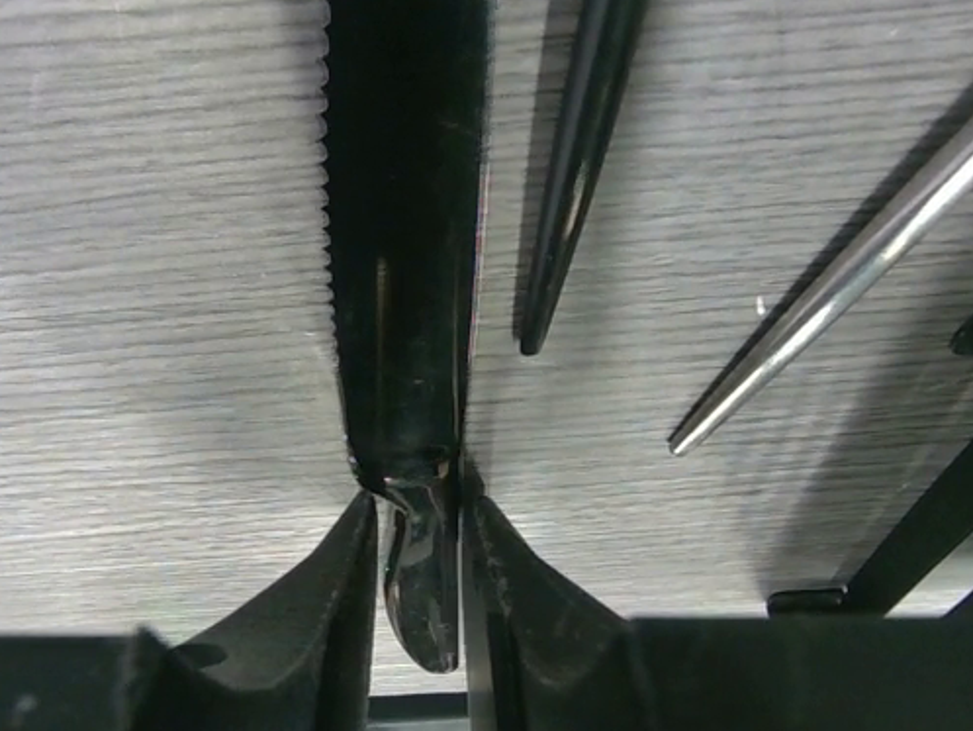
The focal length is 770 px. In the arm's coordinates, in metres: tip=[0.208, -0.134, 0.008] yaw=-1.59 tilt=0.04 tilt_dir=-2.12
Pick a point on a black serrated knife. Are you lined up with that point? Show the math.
Black serrated knife: at (408, 30)
Going straight down, the gripper lands at: (424, 500)
Offset right in the picture ≈ -0.001 m
Offset up in the picture ≈ 0.093 m
Picture right, in the arm's axes = (cos(yaw), sin(yaw)) = (cos(-1.59), sin(-1.59)) = (-0.019, -1.000)
Picture up, in the arm's axes = (-sin(yaw), cos(yaw)) = (1.000, -0.019)
Move = offset right × picture right + offset up × picture up = -0.001 × (-0.019, -1.000) + 0.093 × (1.000, -0.019) = (0.093, -0.001) m
Target = tip + move = (0.208, -0.134) + (0.093, -0.001) = (0.301, -0.135) m
Length of the move = √(0.093² + (-0.001)²) = 0.093 m
Lined up (within 0.02 m)? 0.093 ≥ 0.02, so no
